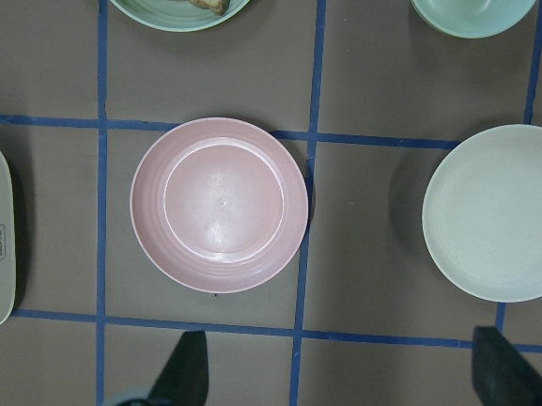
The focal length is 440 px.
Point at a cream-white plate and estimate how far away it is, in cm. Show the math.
Location: (513, 213)
Edge pixels: (511, 125), (511, 302)
Apparent span = 302 - 125 = 177 px
Actual span ≈ 20.3 cm
Distance = focal length · actual span / apparent span = 440 · 20.3 / 177 = 50.5 cm
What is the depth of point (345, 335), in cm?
53.5
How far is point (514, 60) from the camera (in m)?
0.489
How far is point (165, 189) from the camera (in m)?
0.514
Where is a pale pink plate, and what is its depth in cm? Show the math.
Location: (223, 205)
Edge pixels: (197, 119), (240, 291)
Apparent span = √((240 - 197)² + (291 - 119)²) = 177 px
Actual span ≈ 20.5 cm
Distance = focal length · actual span / apparent span = 440 · 20.5 / 177 = 51.0 cm
